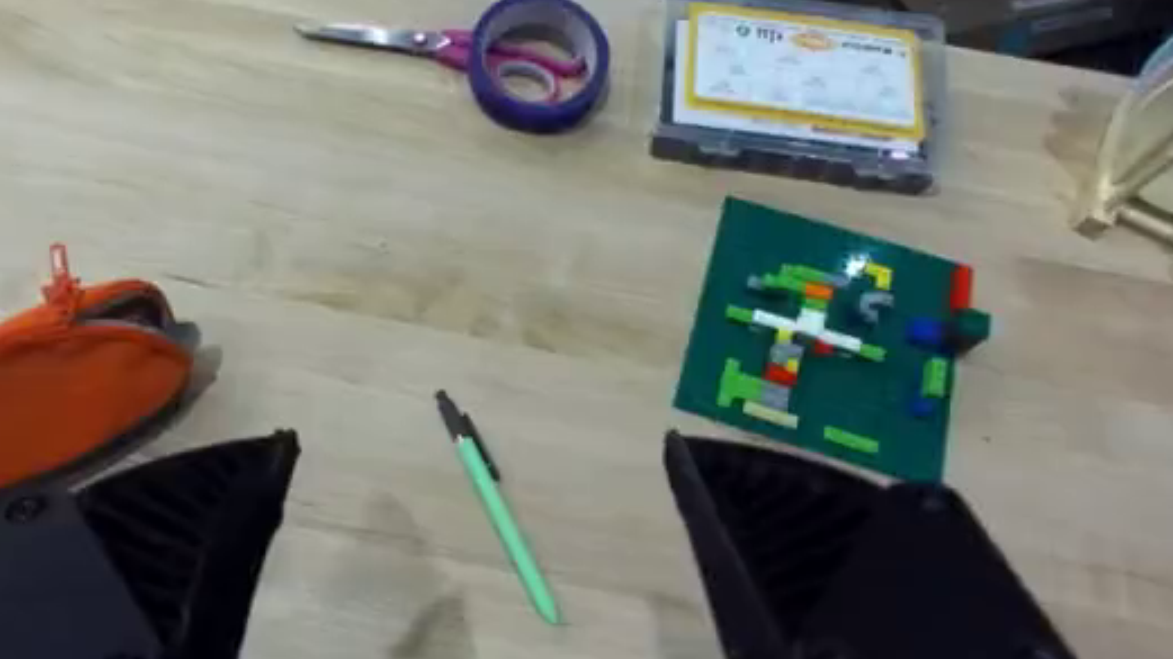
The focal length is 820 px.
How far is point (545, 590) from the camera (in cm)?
44.6
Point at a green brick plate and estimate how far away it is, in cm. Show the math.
Position in the image: (834, 354)
Opposite edges: (698, 303), (953, 377)
Apparent size = sqrt((953 - 698)^2 + (377 - 303)^2) = 266 px
Real size ≈ 15.3 cm
Distance = focal length * real size / apparent size = 820 * 15.3 / 266 = 47.2 cm
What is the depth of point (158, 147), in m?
0.559
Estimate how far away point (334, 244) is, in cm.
53.4
